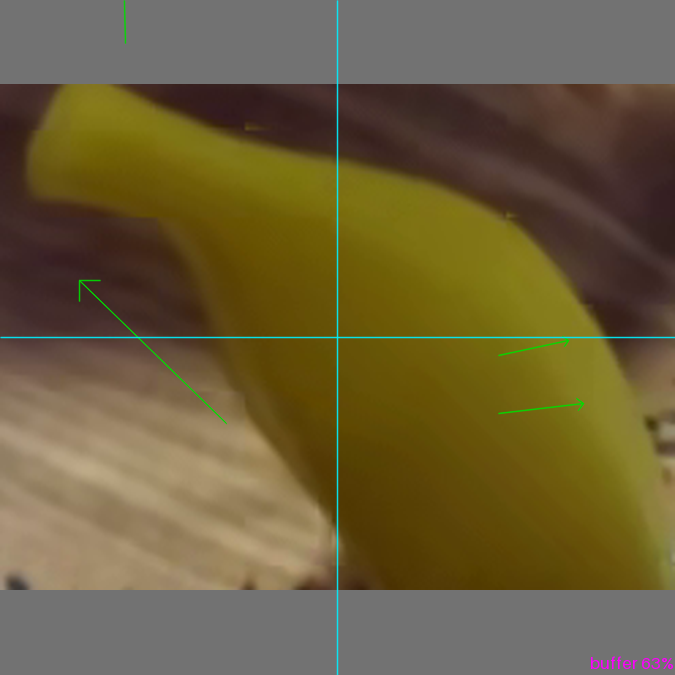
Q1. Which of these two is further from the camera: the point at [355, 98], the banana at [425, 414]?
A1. the point at [355, 98]

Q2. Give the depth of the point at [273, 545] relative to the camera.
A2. 0.213 m

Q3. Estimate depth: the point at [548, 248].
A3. 0.197 m

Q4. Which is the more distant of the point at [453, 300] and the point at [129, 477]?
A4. the point at [129, 477]

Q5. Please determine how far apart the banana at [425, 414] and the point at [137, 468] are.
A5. 0.115 m

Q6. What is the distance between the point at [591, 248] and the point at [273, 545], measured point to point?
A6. 0.087 m

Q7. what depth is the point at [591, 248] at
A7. 0.197 m

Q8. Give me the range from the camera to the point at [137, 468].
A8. 0.206 m

